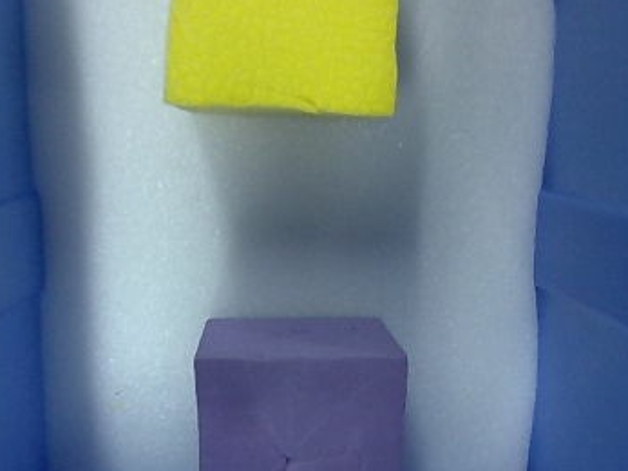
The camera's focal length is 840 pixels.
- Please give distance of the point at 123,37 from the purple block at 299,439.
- The distance is about 14.2 cm.
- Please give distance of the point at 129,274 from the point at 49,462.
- The distance is about 7.4 cm.
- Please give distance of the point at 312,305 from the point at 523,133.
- The distance is about 9.1 cm.
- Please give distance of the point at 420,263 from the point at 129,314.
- The distance is about 10.1 cm.
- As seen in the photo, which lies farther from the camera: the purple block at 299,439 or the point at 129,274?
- the point at 129,274
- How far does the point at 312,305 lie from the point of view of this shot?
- 28.7 cm from the camera.
